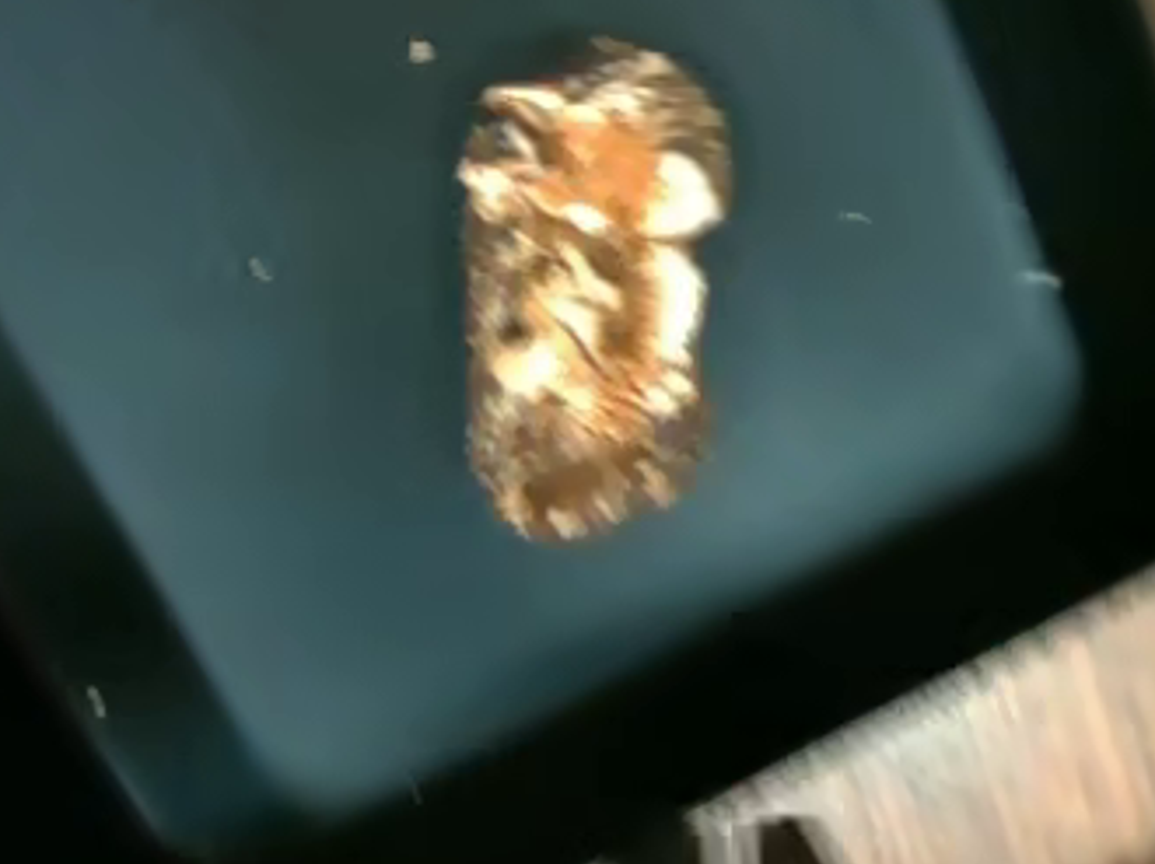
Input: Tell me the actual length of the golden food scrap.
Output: Maybe 7.5 cm.
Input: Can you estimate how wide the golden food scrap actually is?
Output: Maybe 3.6 cm.
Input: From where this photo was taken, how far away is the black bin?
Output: Close to 16.9 cm.
